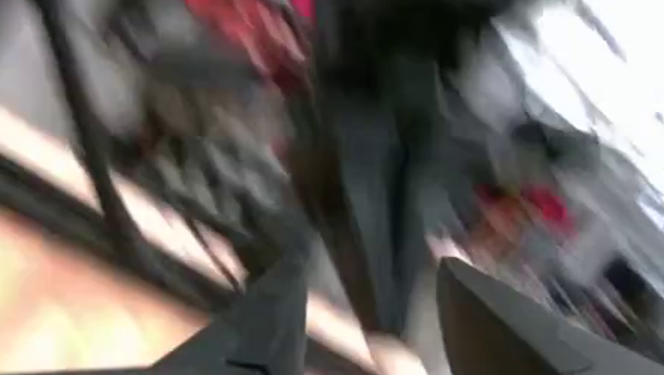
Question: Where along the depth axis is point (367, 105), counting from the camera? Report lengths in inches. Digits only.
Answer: 6.4

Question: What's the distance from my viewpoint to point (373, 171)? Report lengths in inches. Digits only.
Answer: 6.2

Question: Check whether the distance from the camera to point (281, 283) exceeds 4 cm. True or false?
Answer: true

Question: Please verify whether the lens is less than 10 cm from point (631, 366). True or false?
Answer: true

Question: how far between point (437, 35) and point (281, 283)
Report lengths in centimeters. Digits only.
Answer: 11.2

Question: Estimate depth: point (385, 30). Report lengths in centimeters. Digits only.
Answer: 16.3

